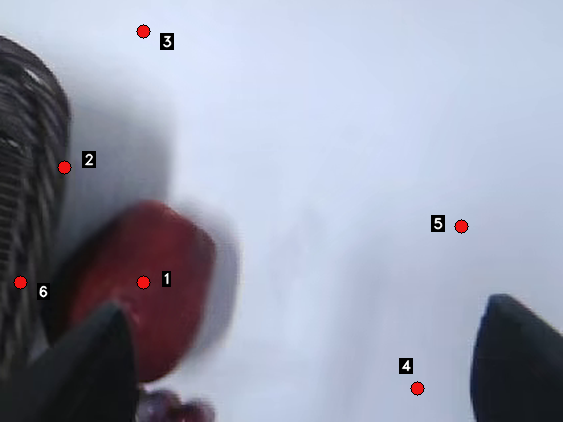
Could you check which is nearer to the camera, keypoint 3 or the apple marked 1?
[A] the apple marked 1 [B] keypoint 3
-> A
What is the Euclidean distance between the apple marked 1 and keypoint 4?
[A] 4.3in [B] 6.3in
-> B
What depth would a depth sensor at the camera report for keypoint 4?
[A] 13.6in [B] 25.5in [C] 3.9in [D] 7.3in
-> A
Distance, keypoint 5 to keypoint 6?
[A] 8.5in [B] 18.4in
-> A
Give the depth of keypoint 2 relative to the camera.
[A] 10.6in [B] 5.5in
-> A
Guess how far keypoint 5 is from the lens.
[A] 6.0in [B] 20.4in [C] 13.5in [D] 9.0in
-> C
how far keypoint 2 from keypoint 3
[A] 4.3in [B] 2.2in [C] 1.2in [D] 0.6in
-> A
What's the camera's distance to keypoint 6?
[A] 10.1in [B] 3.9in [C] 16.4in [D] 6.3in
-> A
